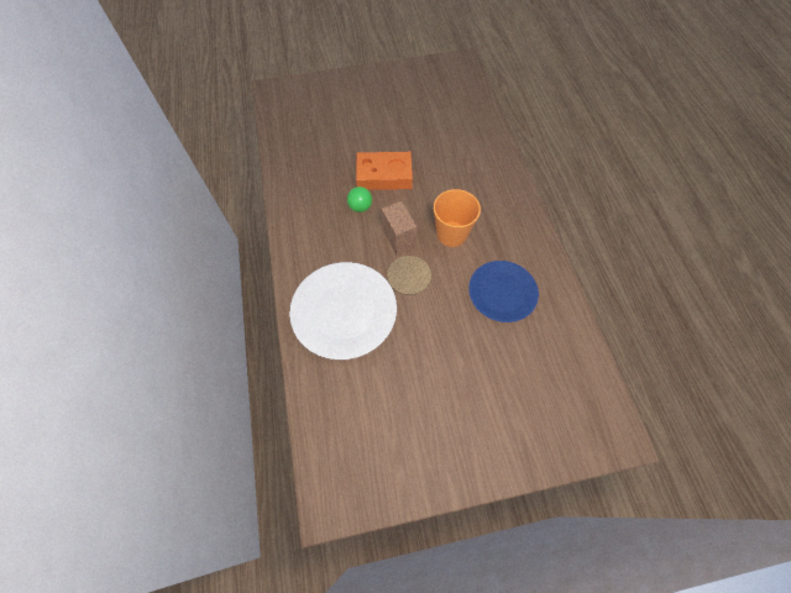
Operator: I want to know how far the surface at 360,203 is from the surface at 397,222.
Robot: 4.3 inches
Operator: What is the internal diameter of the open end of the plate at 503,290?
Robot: 4.9 inches
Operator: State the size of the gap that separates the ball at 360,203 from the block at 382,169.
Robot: 0.8 inches
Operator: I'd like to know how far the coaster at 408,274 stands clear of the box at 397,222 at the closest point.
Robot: 0.4 inches
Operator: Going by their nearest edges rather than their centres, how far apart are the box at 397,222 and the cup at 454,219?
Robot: 1.6 inches
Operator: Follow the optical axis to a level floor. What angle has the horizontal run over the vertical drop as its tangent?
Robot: 26 degrees
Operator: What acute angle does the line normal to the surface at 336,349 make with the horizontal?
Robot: 73 degrees
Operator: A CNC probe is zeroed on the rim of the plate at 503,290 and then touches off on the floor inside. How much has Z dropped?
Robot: 0.3 inches
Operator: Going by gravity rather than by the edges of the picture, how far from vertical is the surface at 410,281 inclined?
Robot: 90 degrees
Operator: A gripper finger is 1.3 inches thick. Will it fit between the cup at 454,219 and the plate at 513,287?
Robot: Yep
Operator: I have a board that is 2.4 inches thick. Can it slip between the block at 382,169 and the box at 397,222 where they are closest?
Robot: Yep
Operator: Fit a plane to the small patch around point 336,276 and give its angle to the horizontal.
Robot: 18 degrees
